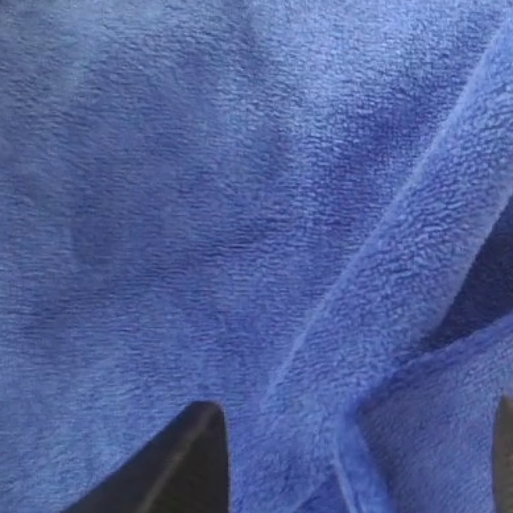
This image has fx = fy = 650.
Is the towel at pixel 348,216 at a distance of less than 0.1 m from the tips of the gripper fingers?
Yep.
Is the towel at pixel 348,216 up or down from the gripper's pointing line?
Up.
